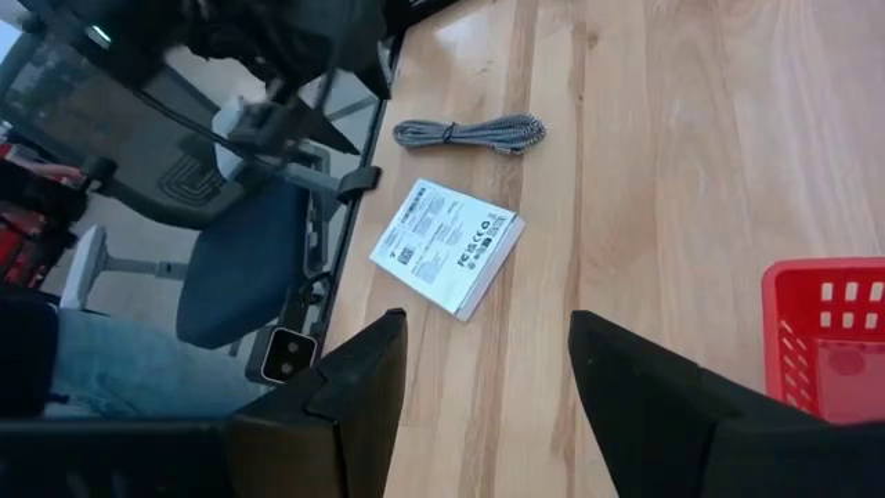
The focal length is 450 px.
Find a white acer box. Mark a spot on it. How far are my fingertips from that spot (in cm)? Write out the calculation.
Where the fingertips would meet: pixel (488, 328), depth ≈ 10.9 cm
White acer box: pixel (450, 235), depth ≈ 34.1 cm
Ahead = object depth − fingertip depth = 34.1 − 10.9 = 23.2 cm
Right of the fingertips ≈ -0.6 cm
Down from the fingertips ≈ -3.1 cm
Total distance = √(ahead² + right² + down²) = √(23.2² + (-0.6)² + (-3.1)²) = 23.4 cm
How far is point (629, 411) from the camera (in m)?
0.08
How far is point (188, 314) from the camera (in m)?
1.24
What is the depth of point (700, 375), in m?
0.07
